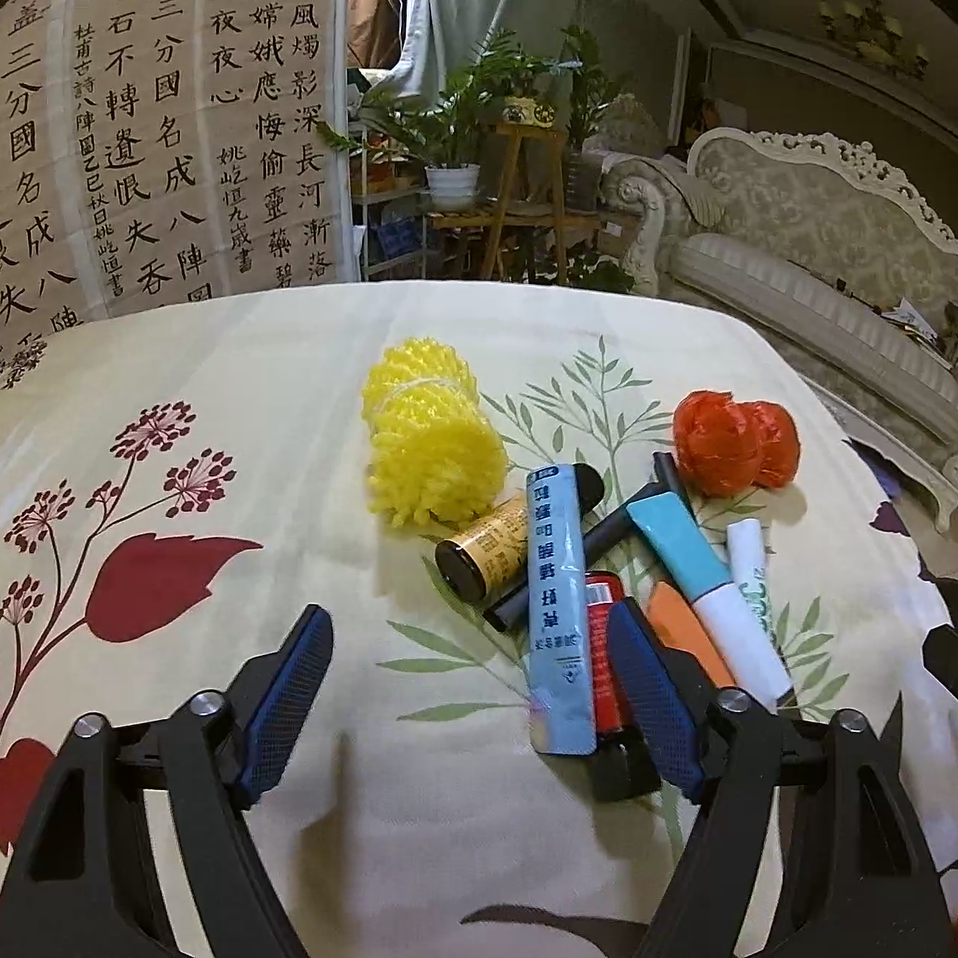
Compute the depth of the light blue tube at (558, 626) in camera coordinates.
12.3 centimeters
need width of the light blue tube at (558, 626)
1.7 centimeters
